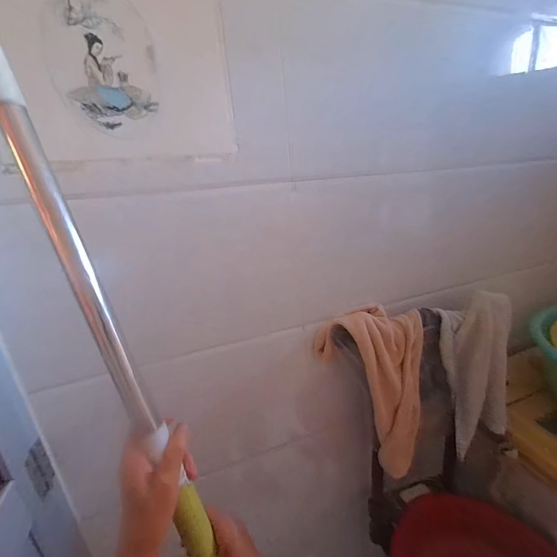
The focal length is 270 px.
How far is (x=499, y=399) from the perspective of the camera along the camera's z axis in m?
0.66

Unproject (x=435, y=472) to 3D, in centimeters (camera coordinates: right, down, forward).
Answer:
(45.9, 56.7, 80.5)

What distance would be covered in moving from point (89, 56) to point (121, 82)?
0.142 ft

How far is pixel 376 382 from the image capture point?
575 mm

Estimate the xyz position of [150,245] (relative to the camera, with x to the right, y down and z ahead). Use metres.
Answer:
(-0.217, -0.056, 0.467)

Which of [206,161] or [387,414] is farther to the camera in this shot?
[387,414]

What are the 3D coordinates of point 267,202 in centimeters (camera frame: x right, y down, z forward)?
(-2.2, -14.5, 52.2)

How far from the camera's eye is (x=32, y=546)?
1.366ft

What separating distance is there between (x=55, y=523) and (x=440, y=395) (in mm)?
820

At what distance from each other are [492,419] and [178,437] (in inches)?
29.99

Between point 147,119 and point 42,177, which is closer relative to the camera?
point 42,177

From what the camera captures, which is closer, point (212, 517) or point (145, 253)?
point (212, 517)

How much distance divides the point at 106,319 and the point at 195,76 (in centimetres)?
38.1

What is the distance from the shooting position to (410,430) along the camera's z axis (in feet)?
2.06

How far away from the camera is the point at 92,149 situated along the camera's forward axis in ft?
1.30

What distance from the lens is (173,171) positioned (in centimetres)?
44.6

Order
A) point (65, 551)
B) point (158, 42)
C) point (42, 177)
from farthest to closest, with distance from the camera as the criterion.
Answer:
1. point (65, 551)
2. point (158, 42)
3. point (42, 177)

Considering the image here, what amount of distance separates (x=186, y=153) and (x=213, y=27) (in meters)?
0.18

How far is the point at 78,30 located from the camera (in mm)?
362

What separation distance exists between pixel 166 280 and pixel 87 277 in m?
0.22

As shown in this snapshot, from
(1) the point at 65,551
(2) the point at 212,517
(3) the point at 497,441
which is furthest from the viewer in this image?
(3) the point at 497,441

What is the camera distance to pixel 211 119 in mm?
440

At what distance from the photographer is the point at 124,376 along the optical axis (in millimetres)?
276
